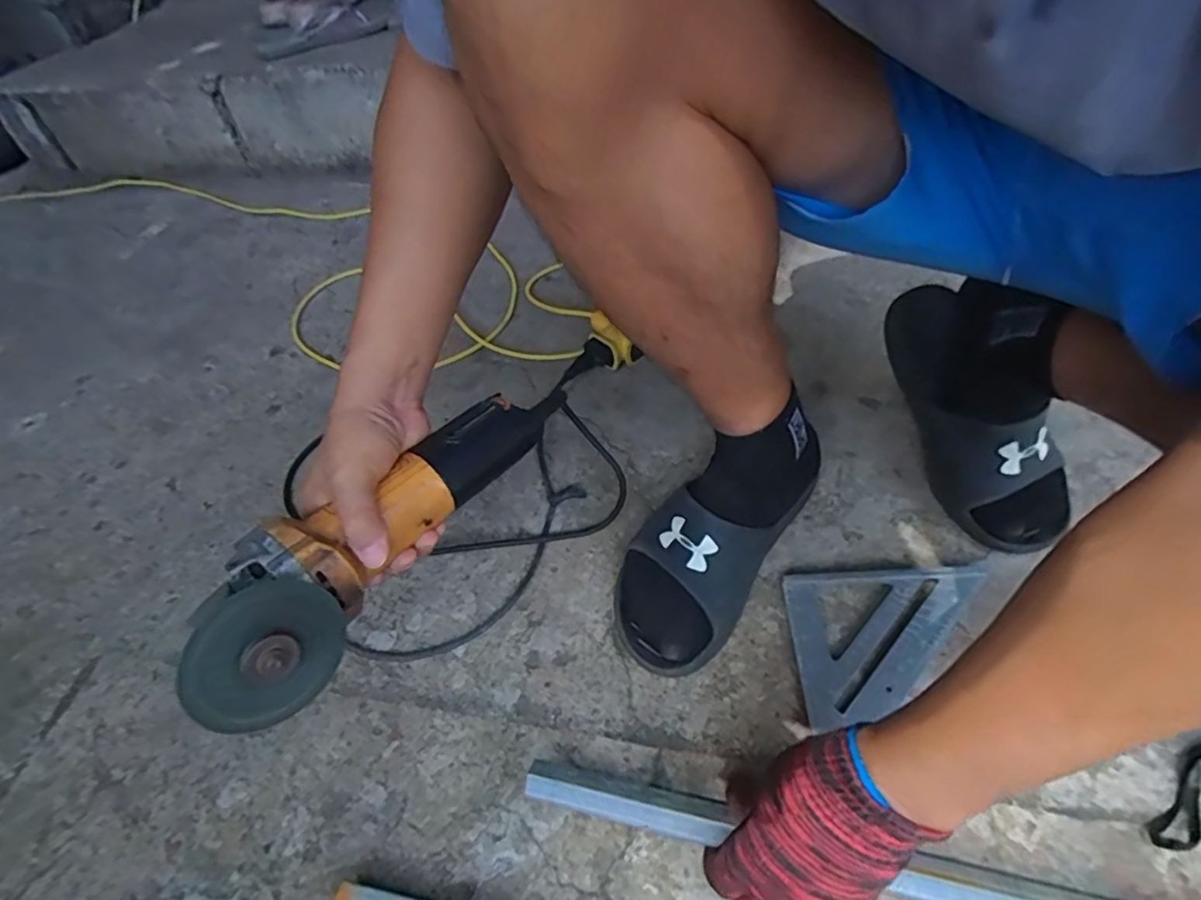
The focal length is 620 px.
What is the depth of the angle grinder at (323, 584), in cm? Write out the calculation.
Endpoints: (500, 394), (207, 729)
Real size ≈ 30.4 cm
Size in pixels = √((500 − 207)² + (729 − 394)²) = 445 px
Distance from the camera = focal length × real size ÷ size in pixels = 620 × 30.4 ÷ 445 = 42.4 cm
